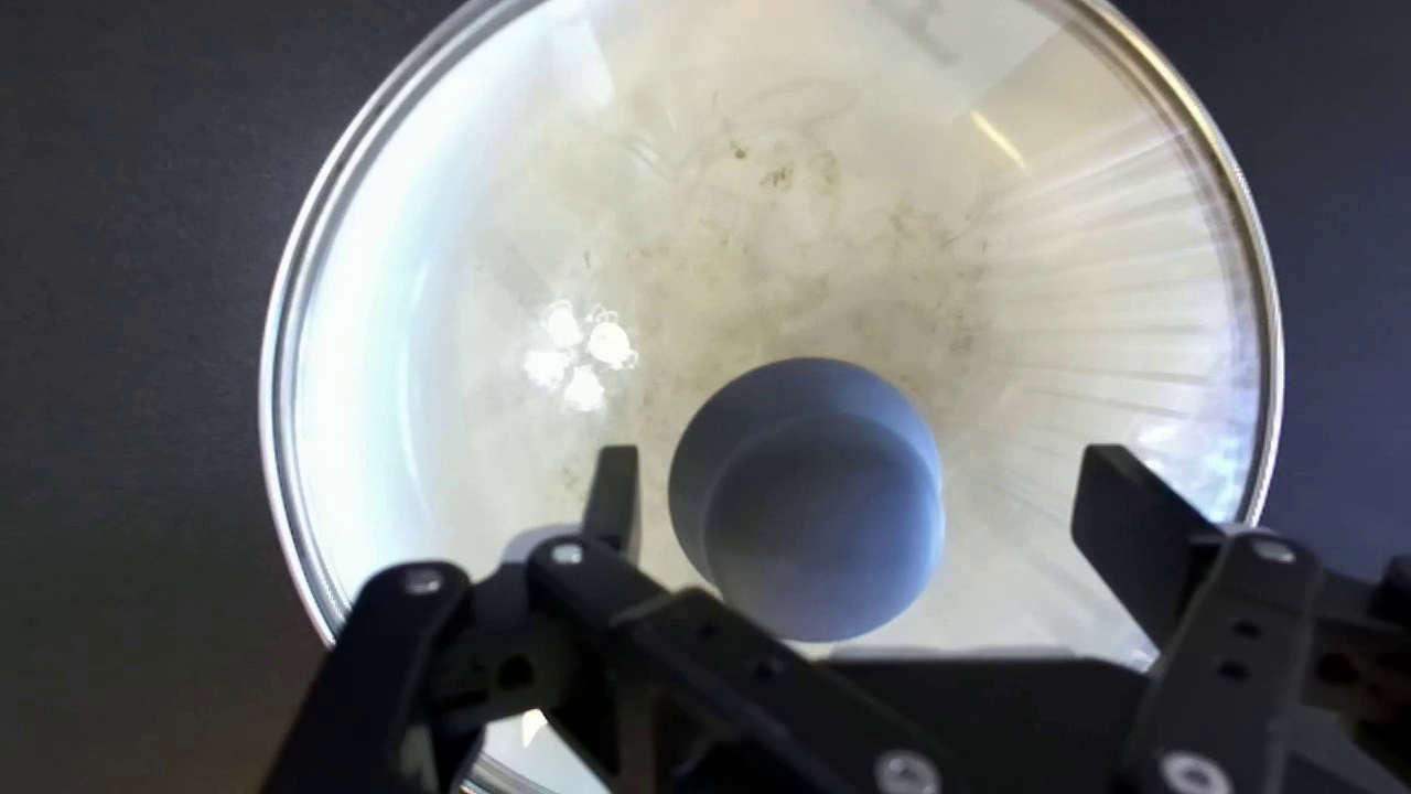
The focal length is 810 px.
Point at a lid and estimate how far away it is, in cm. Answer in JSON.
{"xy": [658, 194], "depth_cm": 26.8}
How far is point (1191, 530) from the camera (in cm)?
12.6
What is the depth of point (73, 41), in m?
0.25
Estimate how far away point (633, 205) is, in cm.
26.9
